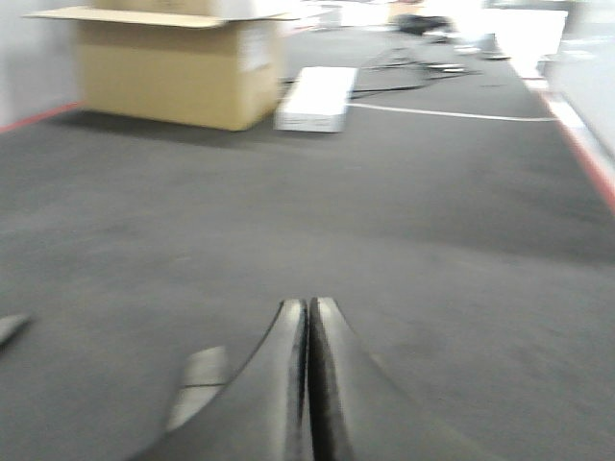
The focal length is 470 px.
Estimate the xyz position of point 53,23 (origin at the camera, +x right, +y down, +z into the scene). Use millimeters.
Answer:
(-667, -503, 1257)

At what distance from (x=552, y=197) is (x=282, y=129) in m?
0.609

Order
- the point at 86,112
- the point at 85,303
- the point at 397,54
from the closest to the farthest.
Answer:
the point at 85,303 < the point at 86,112 < the point at 397,54

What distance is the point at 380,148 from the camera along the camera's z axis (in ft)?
3.453

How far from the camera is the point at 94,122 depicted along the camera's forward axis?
117.7 centimetres

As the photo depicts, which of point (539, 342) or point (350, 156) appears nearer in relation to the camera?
point (539, 342)

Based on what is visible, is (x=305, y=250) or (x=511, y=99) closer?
(x=305, y=250)

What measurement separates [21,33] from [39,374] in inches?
40.56

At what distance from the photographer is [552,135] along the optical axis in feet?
3.737

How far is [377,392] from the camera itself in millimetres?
80

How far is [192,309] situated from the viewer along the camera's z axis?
21.25 inches

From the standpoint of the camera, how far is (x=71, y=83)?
1.351 m

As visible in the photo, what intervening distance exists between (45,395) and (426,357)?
14.14 inches

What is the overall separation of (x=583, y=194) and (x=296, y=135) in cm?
59.8

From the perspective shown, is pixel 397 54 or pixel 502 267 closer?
pixel 502 267

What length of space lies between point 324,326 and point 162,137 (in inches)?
41.26

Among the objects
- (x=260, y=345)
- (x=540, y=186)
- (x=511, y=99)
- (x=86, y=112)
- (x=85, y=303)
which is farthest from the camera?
(x=511, y=99)

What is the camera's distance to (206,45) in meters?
1.052

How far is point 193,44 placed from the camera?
3.480 feet

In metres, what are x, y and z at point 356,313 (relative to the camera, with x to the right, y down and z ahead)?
(0.056, 0.112, 0.539)

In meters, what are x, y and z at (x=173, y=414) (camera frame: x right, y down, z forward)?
(-0.116, 0.174, 0.414)

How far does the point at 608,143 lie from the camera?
1025 millimetres

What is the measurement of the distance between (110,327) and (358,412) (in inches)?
19.63
